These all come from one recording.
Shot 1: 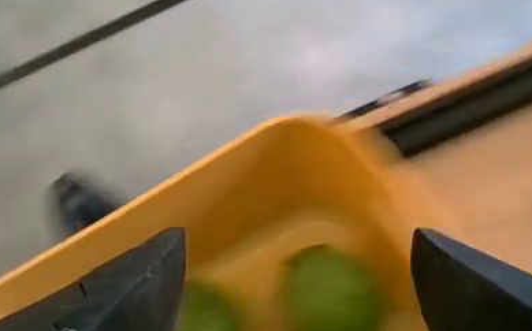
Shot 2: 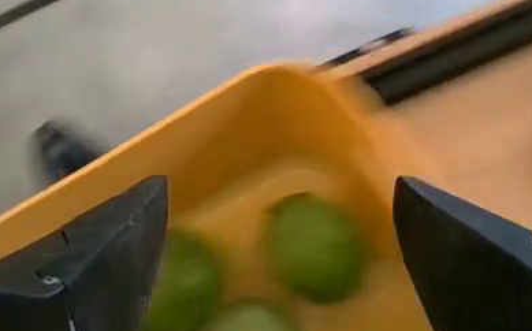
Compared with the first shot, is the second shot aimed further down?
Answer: Yes
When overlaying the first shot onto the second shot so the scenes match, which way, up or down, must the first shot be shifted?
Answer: Up
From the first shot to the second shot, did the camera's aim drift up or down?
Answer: Down
